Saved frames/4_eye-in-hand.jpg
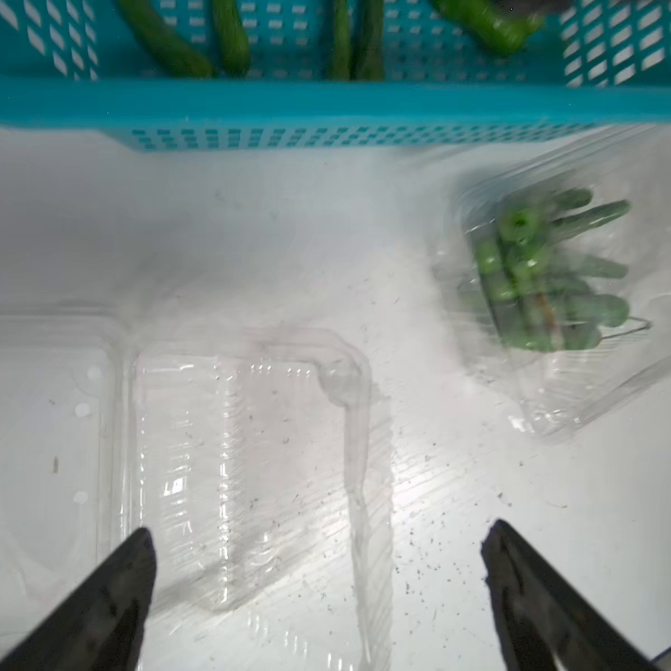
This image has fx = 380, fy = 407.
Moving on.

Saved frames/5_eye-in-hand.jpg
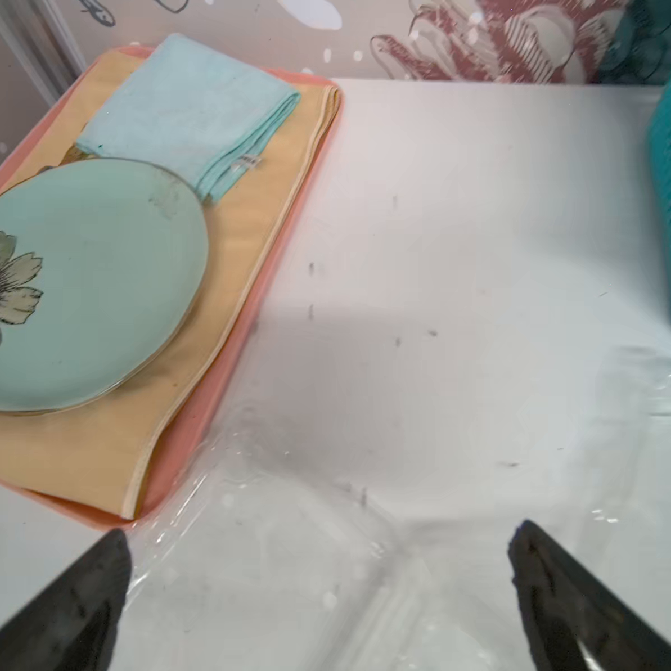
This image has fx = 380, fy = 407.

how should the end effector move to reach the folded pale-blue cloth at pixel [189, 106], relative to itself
I'd say 11.0 cm left, 10.3 cm up and 32.1 cm forward.
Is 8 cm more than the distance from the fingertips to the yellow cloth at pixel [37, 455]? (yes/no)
no
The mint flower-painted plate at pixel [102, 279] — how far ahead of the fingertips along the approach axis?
Looks like 19.1 cm.
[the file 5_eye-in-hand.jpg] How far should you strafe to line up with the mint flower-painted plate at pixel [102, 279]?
Should be 14.8 cm left.
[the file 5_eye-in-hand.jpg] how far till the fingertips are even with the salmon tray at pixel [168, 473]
Around 9.6 cm to go.
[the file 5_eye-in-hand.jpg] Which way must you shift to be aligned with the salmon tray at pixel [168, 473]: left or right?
I'm going with left.
